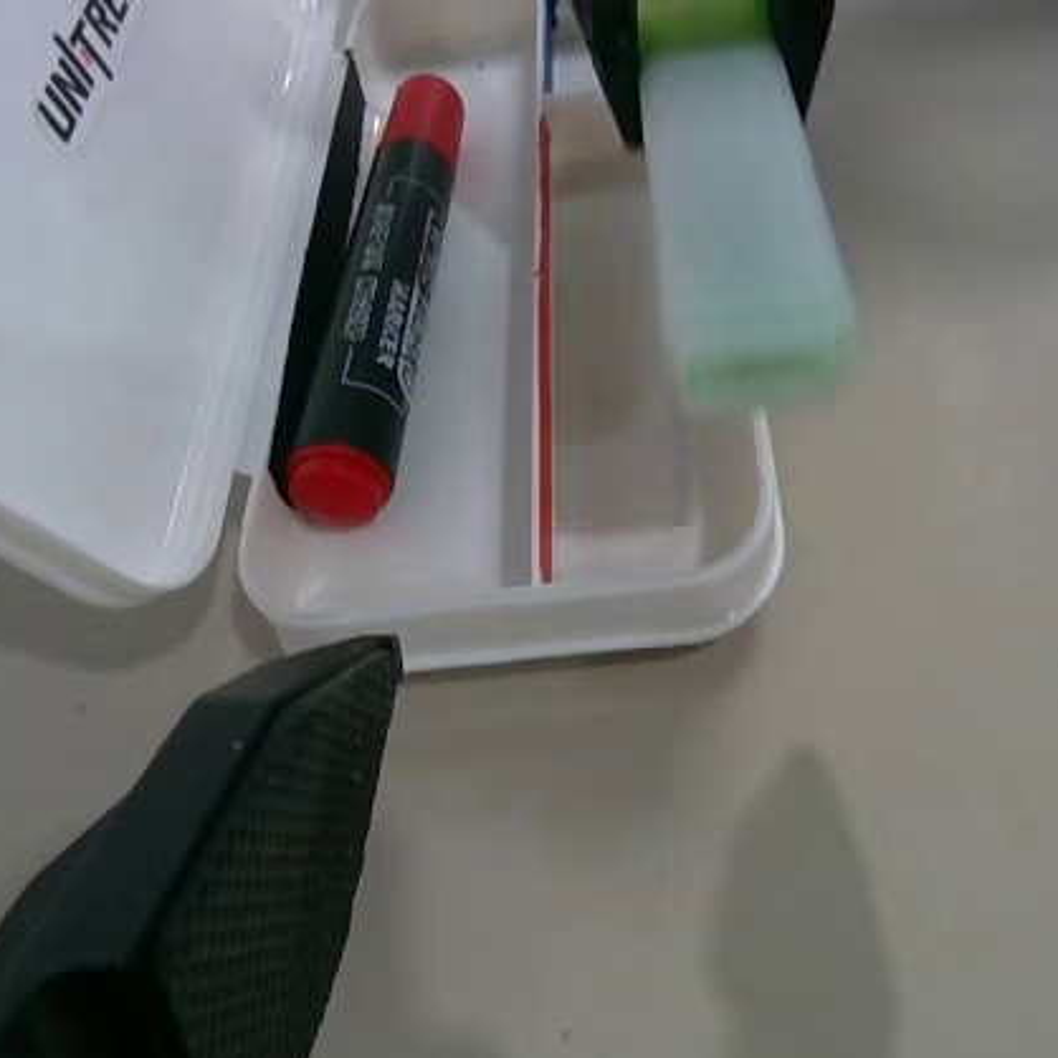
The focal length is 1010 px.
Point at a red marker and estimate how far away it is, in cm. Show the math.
Position in the image: (375, 304)
Edges: (341, 289), (428, 315)
Size in pixels = √((428 - 341)² + (315 - 289)²) = 91 px
Physical size ≈ 1.6 cm
Depth = focal length · physical size / size in pixels = 1010 · 1.6 / 91 = 17.8 cm
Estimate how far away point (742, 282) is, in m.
0.128
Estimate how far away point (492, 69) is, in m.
0.248
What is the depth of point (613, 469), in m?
0.177
